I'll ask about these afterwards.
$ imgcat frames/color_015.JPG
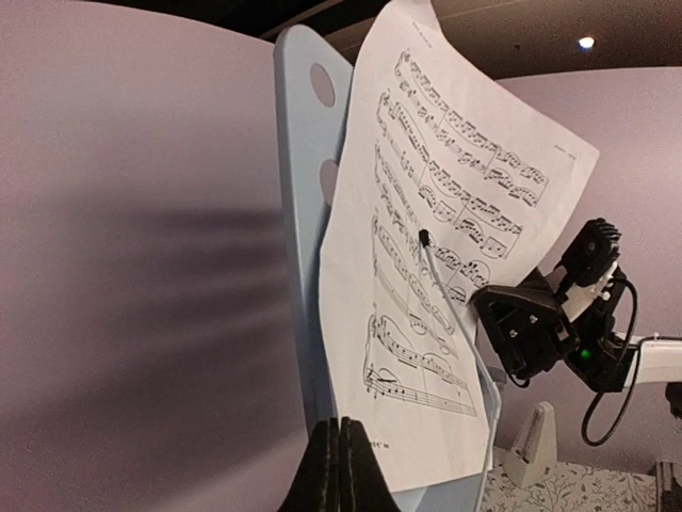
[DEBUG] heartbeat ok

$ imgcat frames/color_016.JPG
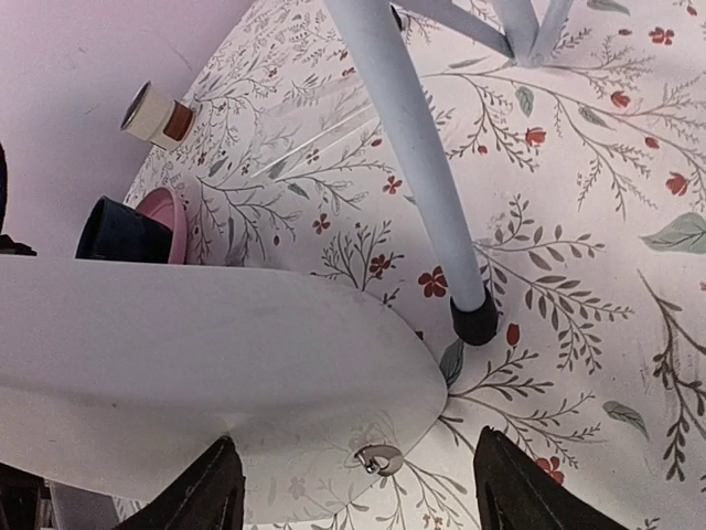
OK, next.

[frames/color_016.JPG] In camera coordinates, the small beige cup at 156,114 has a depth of 415 millimeters.
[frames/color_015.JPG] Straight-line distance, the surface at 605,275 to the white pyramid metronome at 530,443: 614 millimeters.
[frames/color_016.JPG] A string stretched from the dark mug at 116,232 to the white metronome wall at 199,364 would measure 271 millimeters.
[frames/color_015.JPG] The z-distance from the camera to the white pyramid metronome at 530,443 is 653 millimeters.
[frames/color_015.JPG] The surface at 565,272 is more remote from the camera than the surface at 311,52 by 139 millimeters.
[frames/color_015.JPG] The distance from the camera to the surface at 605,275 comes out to 242 millimeters.
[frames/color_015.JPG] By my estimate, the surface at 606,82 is 593 millimeters from the camera.
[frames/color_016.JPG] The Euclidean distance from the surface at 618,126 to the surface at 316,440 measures 194 millimeters.
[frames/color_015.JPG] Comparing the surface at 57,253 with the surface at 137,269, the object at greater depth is the surface at 137,269.
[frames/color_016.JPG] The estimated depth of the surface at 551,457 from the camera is 126 millimeters.
